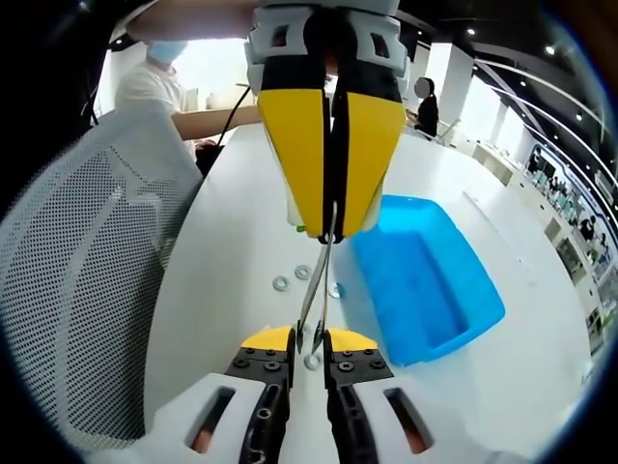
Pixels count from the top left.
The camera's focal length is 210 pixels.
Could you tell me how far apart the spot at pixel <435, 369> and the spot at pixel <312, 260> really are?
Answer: 16.3 cm
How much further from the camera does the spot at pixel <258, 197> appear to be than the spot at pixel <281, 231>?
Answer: 4.0 cm
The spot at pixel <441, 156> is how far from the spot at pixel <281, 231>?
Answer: 70.9 cm
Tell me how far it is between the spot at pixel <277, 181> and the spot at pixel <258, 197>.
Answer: 5.0 cm
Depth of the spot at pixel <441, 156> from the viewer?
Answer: 60.7 cm
